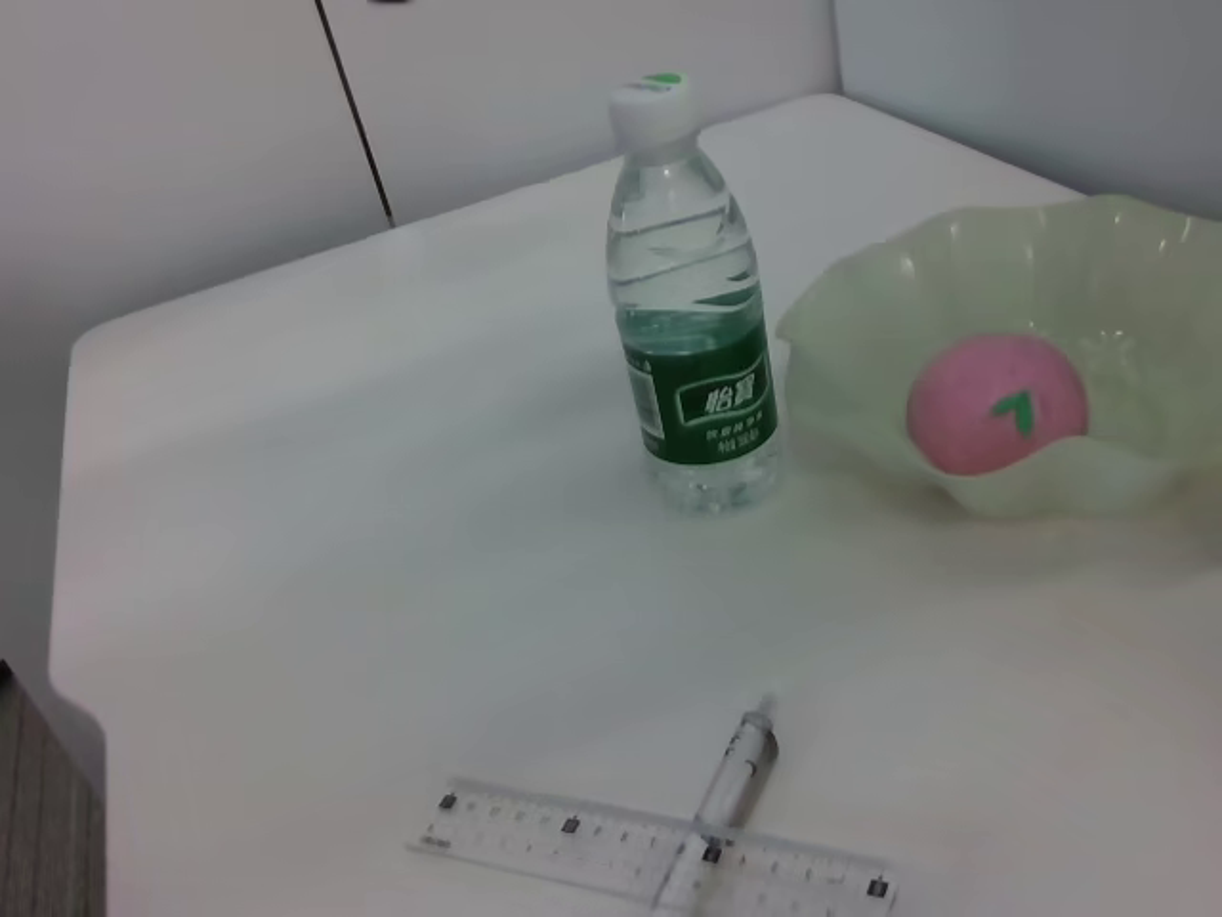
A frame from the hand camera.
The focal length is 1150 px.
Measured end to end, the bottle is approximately 17.7cm.
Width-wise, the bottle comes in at 5.7cm.
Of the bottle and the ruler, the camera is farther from the bottle.
